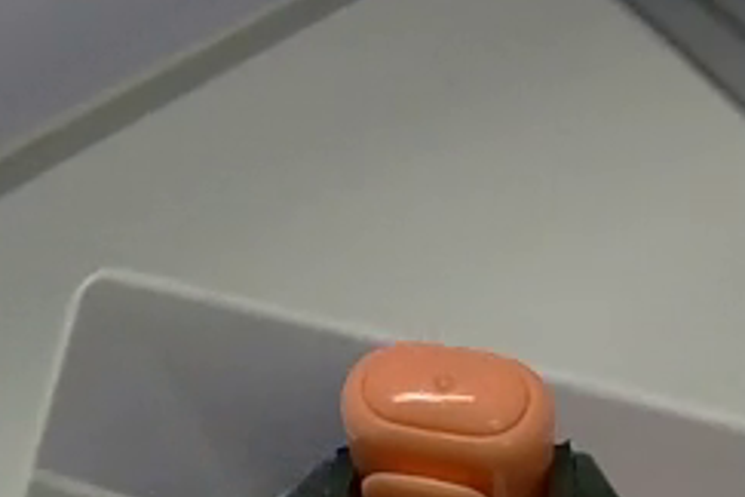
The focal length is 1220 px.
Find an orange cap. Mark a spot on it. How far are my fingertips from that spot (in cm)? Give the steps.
Where the fingertips would meet: pixel (457, 488), depth ≈ 14.9 cm
Orange cap: pixel (449, 427), depth ≈ 13.1 cm
Forward = object depth - fingertip depth = 13.1 - 14.9 = -1.8 cm
Right of the fingertips ≈ 0.0 cm
Down from the fingertips ≈ -0.9 cm
Distance = √(forward² + right² + down²) = √((-1.8)² + 0.0² + (-0.9)²) = 2.0 cm
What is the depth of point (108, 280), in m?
0.29
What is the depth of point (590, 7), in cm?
51.6
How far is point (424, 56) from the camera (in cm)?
51.5
